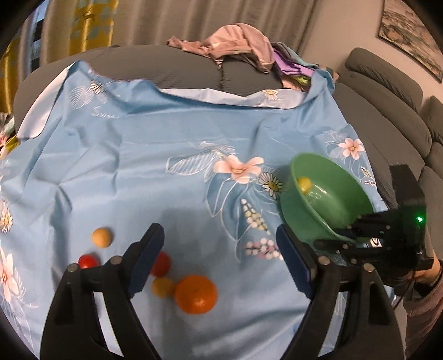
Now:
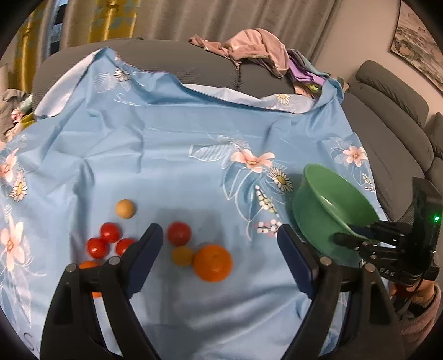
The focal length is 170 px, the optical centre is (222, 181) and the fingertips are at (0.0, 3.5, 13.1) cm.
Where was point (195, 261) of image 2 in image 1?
[177, 292]
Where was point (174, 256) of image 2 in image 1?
[155, 288]
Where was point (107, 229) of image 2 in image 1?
[85, 262]
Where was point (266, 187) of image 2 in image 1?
[255, 198]
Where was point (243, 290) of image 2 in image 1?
[233, 320]
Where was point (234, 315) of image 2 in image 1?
[223, 347]
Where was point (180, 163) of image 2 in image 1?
[157, 180]
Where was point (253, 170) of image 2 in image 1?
[238, 181]
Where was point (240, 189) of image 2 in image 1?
[225, 204]
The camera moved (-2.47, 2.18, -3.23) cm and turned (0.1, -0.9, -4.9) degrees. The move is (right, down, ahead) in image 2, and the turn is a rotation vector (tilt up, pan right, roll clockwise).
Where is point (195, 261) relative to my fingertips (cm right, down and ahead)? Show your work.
Match in image 1: (177, 292)
Lens distortion: too large to triangulate
Depth ≈ 17.2 cm
Right of the camera ≈ -3.0 cm
Down from the camera ≈ 8.9 cm
Offset = (right, down, depth) - fingertips = (-3.0, 8.9, 17.2) - (0.0, 3.5, 13.1) = (-3.0, 5.4, 4.1) cm
Between the fingers? no
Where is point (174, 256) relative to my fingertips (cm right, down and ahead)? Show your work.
Match in image 1: (155, 288)
Lens distortion: too large to triangulate
Depth ≈ 17.7 cm
Right of the camera ≈ -5.5 cm
Down from the camera ≈ 8.7 cm
Offset = (right, down, depth) - fingertips = (-5.5, 8.7, 17.7) - (0.0, 3.5, 13.1) = (-5.5, 5.2, 4.6) cm
Between the fingers? no
